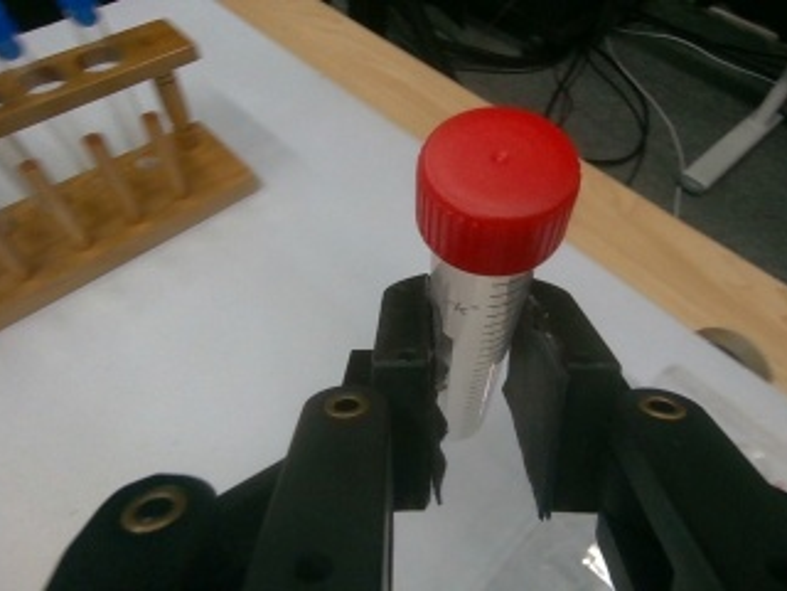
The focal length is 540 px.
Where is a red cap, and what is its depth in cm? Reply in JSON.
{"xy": [498, 166], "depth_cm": 5.8}
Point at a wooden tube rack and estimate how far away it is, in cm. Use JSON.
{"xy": [28, 252], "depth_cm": 28.6}
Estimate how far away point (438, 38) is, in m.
1.48
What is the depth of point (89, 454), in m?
0.24
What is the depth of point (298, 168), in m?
0.36
